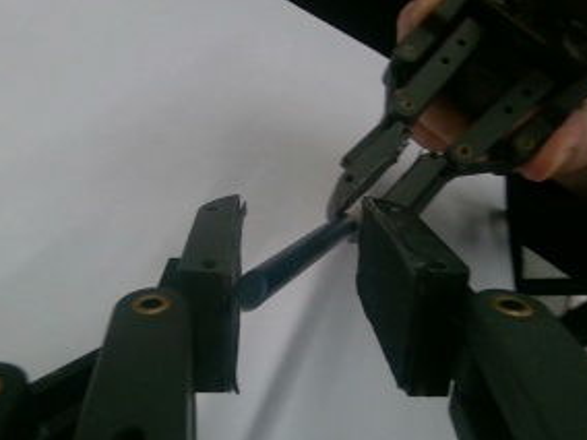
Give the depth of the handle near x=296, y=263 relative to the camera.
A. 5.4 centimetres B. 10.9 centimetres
B. 10.9 centimetres
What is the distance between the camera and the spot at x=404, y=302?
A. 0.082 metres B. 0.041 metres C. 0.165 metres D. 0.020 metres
A. 0.082 metres
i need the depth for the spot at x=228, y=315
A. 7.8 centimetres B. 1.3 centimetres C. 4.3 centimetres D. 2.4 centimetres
A. 7.8 centimetres
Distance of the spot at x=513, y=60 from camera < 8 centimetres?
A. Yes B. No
B. No
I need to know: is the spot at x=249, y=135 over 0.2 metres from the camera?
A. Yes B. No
A. Yes
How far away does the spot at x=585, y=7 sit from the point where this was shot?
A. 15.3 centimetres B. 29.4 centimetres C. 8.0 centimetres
A. 15.3 centimetres
